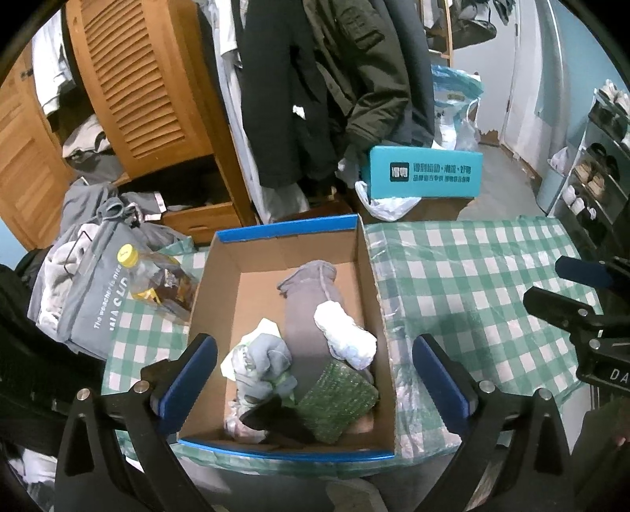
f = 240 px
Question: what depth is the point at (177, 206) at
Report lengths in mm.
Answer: Approximately 904 millimeters.

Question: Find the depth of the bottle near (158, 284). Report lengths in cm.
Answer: Approximately 28.7 centimeters.

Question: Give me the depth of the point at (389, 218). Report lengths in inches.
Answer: Approximately 23.6 inches.

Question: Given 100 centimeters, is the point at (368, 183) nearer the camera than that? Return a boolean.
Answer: True

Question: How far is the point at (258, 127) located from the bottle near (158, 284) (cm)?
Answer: Approximately 43.8 centimeters.

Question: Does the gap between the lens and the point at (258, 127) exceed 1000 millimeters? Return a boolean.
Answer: False

